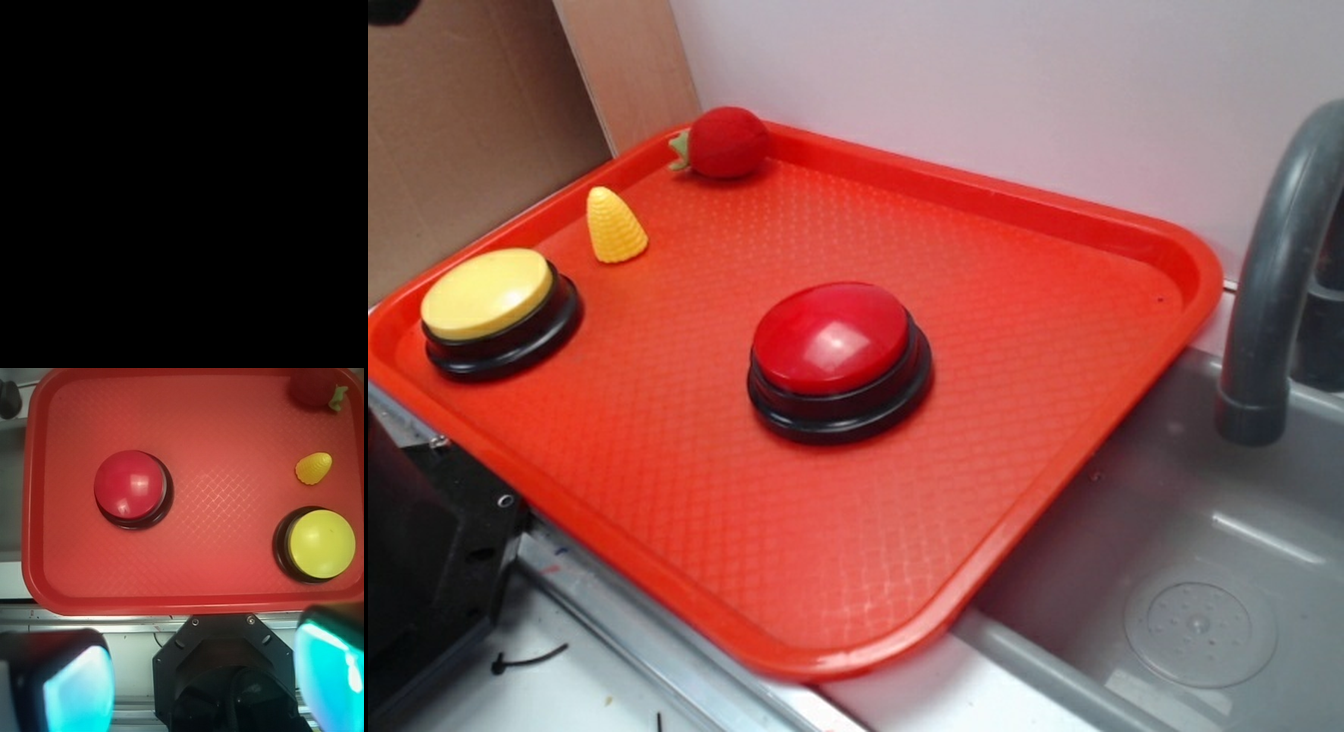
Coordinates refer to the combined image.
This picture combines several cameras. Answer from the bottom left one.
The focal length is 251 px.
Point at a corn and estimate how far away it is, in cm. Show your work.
Position in the image: (313, 468)
Edge pixels: (300, 480), (329, 454)
Apparent size = √((329 − 300)² + (480 − 454)²) = 39 px
Actual size ≈ 4.0 cm
Distance = focal length × actual size / apparent size = 251 × 4.0 / 39 = 25.7 cm
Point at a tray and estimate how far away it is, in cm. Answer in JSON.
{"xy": [203, 587], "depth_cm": 27.9}
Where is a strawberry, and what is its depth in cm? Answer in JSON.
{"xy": [313, 385], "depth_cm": 26.4}
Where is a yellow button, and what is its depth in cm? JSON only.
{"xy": [321, 544], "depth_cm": 24.5}
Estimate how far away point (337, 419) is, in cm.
28.8
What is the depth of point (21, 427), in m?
0.282
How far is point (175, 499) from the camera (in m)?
0.281
